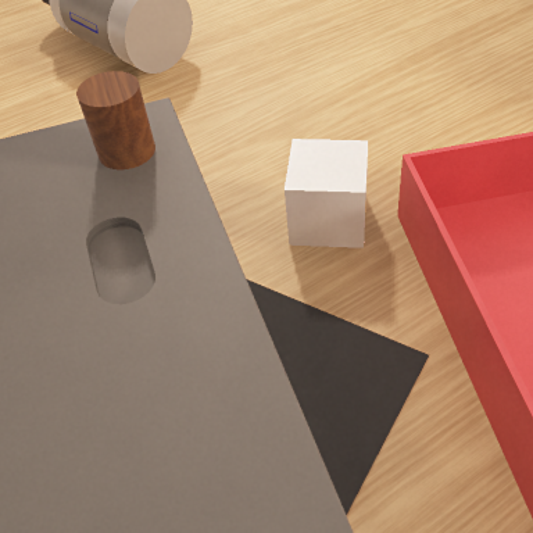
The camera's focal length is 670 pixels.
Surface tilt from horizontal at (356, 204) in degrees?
about 90 deg

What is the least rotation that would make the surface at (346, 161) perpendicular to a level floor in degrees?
about 90 deg

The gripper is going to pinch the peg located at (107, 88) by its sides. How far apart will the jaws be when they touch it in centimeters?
about 2 centimeters

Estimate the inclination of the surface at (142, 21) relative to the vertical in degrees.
about 0 deg

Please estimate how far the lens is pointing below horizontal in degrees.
about 48 deg

